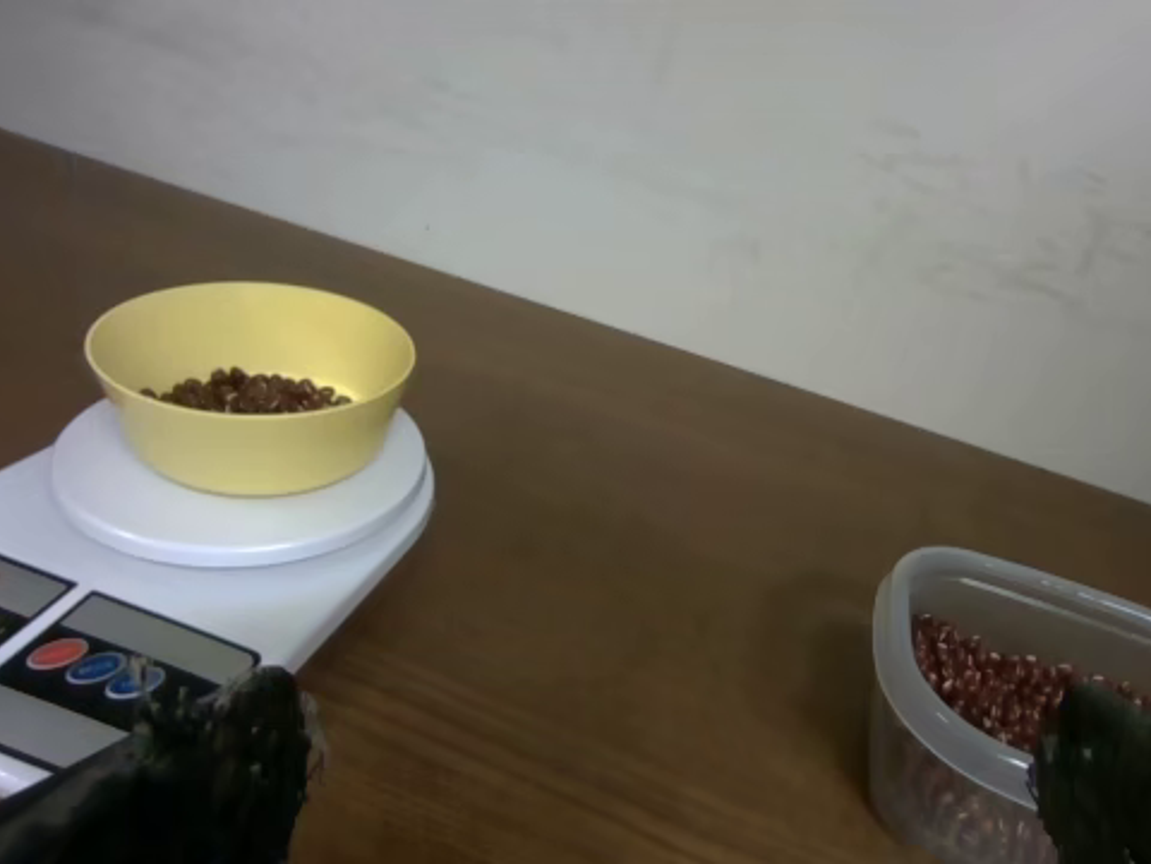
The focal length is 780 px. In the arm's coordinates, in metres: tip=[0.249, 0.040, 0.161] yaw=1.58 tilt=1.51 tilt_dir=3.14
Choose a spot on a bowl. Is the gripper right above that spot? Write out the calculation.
Bowl: pixel (250, 380)
Spot straight below the gripper: below the picture
Offset right in the picture ≈ -0.181 m
Offset up in the picture ≈ 0.256 m
Picture right, in the arm's axes = (cos(yaw), sin(yaw)) = (cos(1.58), sin(1.58)) = (-0.009, 1.000)
Picture up, in the arm's axes = (-sin(yaw), cos(yaw)) = (-1.000, -0.009)
Move = offset right · picture right + offset up · picture up = -0.181 · (-0.009, 1.000) + 0.256 · (-1.000, -0.009) = (-0.254, -0.183) m
Target = tip + move = (0.249, 0.040) + (-0.254, -0.183) = (-0.005, -0.143) m
Length of the move = √((-0.254)² + (-0.183)²) = 0.313 m
Lined up (within 0.02 m)? 0.313 ≥ 0.02, so no
